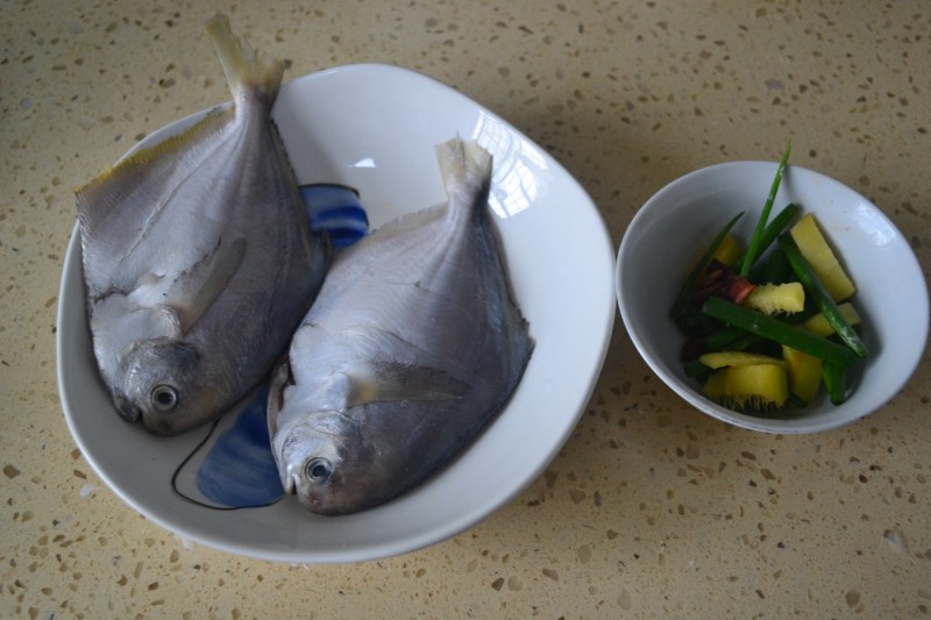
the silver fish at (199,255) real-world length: 153 mm
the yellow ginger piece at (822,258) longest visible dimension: 34 mm
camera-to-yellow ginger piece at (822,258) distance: 427 mm
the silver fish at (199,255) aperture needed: 94 mm
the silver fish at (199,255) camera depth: 439 mm
